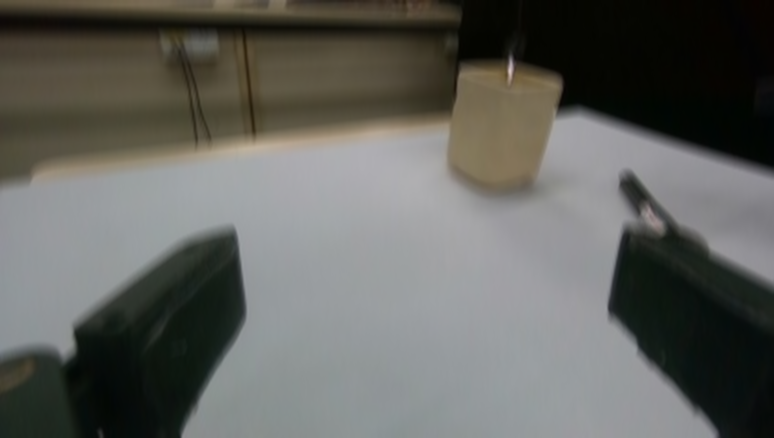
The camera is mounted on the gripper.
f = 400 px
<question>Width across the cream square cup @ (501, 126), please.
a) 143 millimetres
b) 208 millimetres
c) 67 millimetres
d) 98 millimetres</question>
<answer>d) 98 millimetres</answer>
